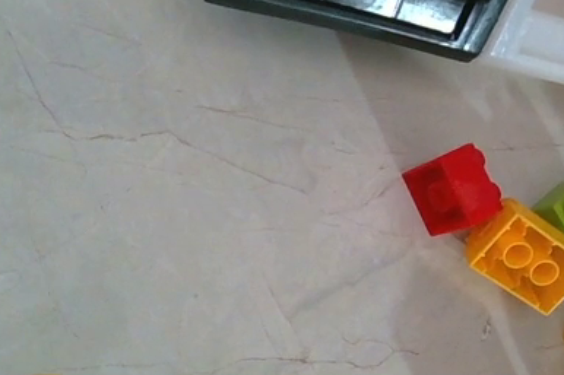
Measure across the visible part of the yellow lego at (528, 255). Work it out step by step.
Physical size ≈ 3.3 cm
Edge pixels: (505, 288), (550, 226)
Size in pixels = √((550 − 505)² + (288 − 226)²) = 77 px
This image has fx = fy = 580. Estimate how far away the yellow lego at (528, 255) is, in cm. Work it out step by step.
Depth = focal length × physical size ÷ size in pixels = 580 × 3.3 ÷ 77 = 24.9 cm
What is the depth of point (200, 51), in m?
0.232
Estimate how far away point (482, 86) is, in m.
0.292
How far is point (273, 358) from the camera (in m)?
0.219
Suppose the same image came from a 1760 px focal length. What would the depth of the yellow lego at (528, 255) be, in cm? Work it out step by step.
Depth = focal length × physical size ÷ size in pixels = 1760 × 3.3 ÷ 77 = 75.4 cm
